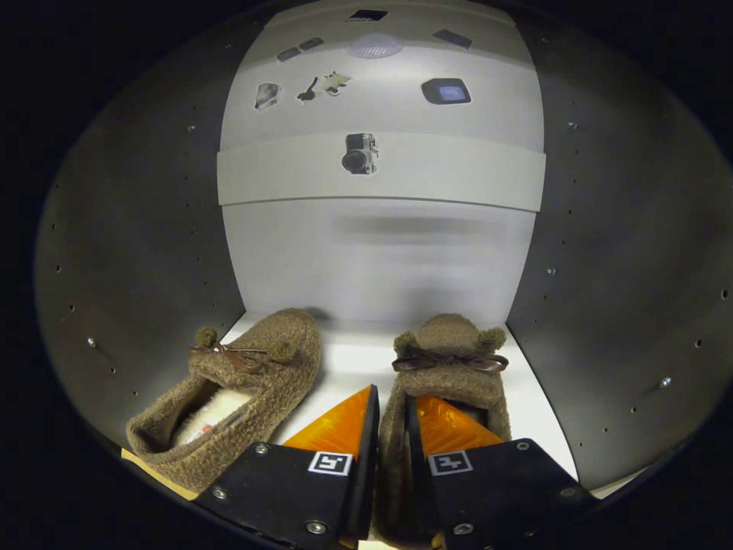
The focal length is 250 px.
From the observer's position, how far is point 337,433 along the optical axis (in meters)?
0.087

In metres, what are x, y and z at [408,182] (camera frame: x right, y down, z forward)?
(0.037, -0.099, 0.217)

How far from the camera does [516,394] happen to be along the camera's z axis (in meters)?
0.170

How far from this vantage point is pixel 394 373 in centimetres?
21.7

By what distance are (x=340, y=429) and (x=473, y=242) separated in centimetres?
22.0

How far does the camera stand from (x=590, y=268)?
124 millimetres

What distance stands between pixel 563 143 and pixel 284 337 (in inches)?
12.17

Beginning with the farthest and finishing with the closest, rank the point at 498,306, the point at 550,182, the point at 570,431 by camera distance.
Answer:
1. the point at 498,306
2. the point at 550,182
3. the point at 570,431

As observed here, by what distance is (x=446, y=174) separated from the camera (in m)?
0.209

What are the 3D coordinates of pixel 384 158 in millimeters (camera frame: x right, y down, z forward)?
(14, -124, 210)

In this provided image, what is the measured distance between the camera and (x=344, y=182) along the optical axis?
0.736 feet

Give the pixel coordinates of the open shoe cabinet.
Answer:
(148, 252)

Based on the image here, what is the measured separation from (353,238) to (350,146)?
10.6cm

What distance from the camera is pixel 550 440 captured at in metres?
0.112

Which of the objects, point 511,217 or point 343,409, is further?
point 511,217

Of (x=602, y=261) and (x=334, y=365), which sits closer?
(x=602, y=261)

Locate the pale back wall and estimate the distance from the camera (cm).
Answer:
[381,252], 25.2 cm

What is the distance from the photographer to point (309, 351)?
194mm

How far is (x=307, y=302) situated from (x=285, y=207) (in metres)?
0.129
